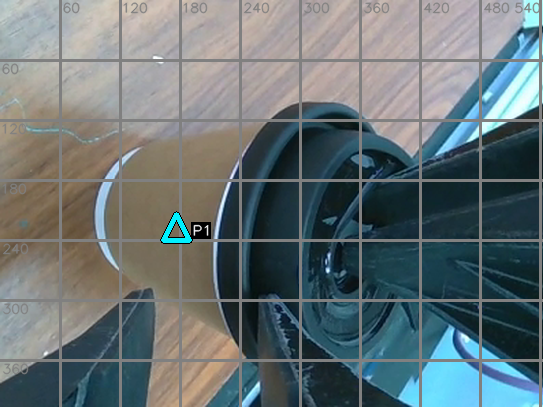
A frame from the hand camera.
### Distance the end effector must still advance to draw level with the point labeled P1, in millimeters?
28 mm

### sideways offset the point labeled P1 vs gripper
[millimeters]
9 mm to the left

